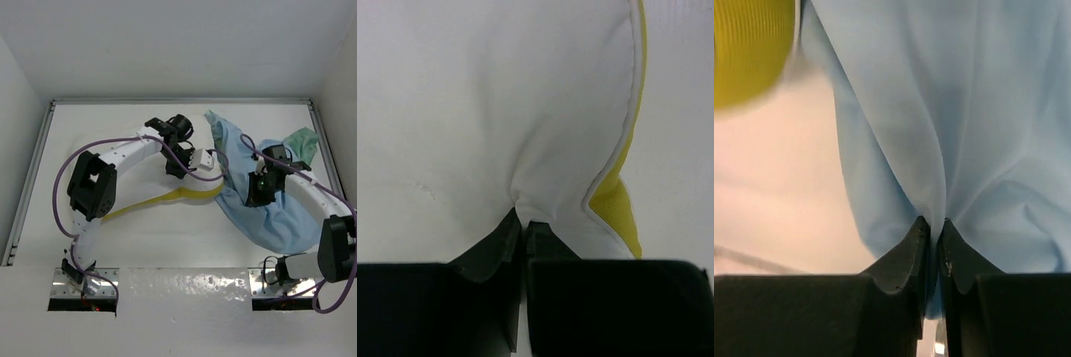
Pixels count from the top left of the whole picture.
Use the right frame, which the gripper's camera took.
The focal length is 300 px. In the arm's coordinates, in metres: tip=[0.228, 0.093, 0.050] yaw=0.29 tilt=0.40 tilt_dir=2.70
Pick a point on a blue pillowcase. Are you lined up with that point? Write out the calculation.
Blue pillowcase: at (1032, 104)
Where the gripper would land: (952, 178)
Gap right in the picture ≈ 0.039 m
Gap up in the picture ≈ 0.042 m
Picture right, in the arm's axes = (cos(yaw), sin(yaw)) = (cos(0.29), sin(0.29)) = (0.958, 0.286)
Picture up, in the arm's axes = (-sin(yaw), cos(yaw)) = (-0.286, 0.958)
Move = gap right × picture right + gap up × picture up = 0.039 × (0.958, 0.286) + 0.042 × (-0.286, 0.958) = (0.025, 0.051) m
New position = tip + move = (0.228, 0.093) + (0.025, 0.051) = (0.253, 0.144) m
Distance to move = √(0.025² + 0.051²) = 0.057 m
Lined up (within 0.02 m)? 0.057 ≥ 0.02, so no
